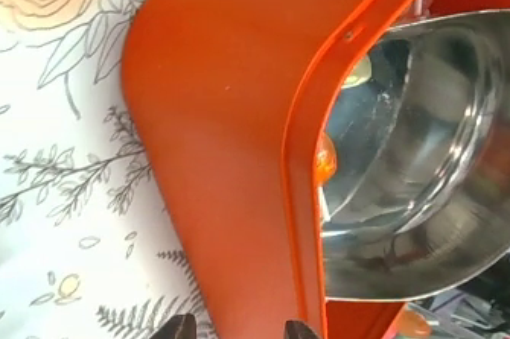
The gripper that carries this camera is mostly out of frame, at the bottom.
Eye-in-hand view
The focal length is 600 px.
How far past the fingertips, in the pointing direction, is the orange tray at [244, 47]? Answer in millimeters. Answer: 39 mm
